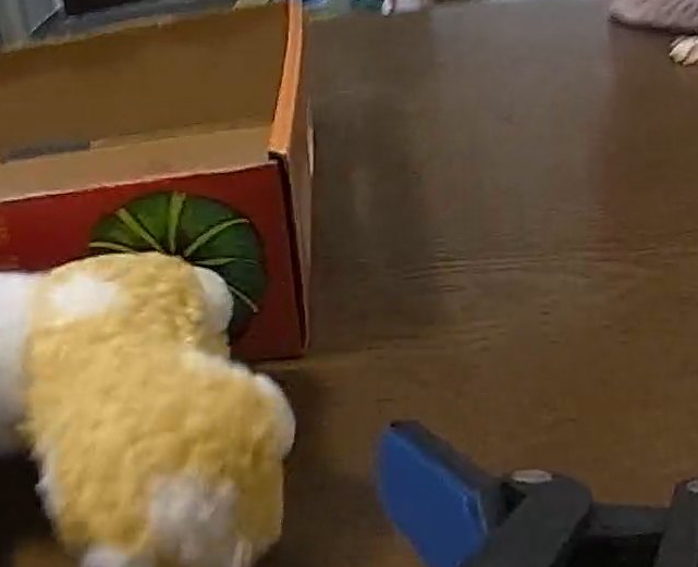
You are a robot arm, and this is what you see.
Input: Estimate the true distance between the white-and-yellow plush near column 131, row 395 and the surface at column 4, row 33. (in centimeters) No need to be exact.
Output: 406
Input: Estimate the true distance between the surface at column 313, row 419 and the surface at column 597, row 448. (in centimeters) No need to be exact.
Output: 8
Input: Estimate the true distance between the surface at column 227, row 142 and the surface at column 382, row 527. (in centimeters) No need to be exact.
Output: 28
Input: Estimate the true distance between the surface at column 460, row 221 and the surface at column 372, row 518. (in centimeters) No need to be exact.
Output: 16
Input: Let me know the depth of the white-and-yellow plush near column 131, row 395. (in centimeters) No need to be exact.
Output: 17
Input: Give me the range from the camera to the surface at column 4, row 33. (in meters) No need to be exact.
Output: 3.65
